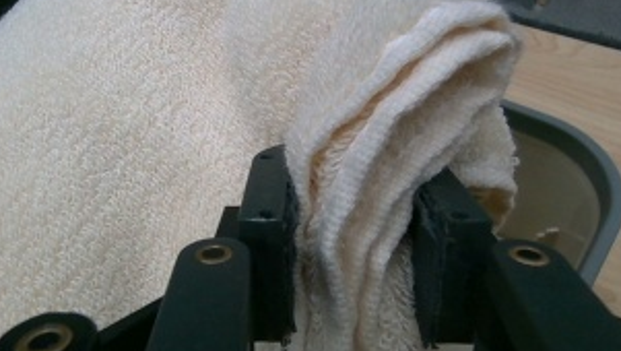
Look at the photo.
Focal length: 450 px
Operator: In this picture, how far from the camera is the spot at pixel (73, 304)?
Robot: About 94 millimetres
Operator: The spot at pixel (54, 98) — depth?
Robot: About 113 millimetres
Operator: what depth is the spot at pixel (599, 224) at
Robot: About 157 millimetres
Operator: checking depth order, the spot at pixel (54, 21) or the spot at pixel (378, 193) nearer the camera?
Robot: The spot at pixel (378, 193)
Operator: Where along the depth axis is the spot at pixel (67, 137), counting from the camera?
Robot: About 108 millimetres
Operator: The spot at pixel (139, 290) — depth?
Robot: About 95 millimetres
